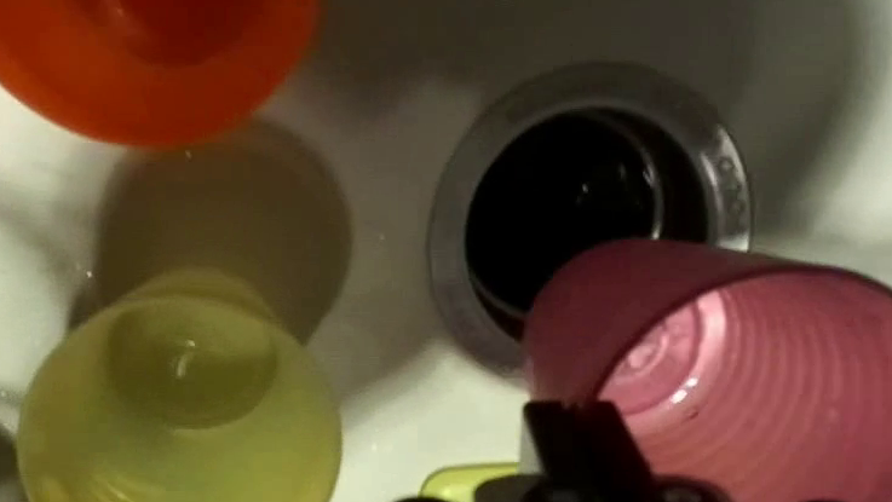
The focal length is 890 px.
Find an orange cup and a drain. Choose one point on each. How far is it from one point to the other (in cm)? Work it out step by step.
Orange cup: at (137, 28), depth ≈ 25.6 cm
Drain: at (599, 161), depth ≈ 30.1 cm
Difference across the image ≈ 14.6 cm
Depth difference = 30.1 - 25.6 = 4.5 cm
Total distance = √(difference across the image² + depth difference²) = √(14.6² + 4.5²) = 15.3 cm
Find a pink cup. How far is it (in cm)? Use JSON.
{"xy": [766, 363], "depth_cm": 21.4}
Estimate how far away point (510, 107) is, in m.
0.28
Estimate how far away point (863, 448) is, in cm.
19.0
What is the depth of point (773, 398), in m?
0.21
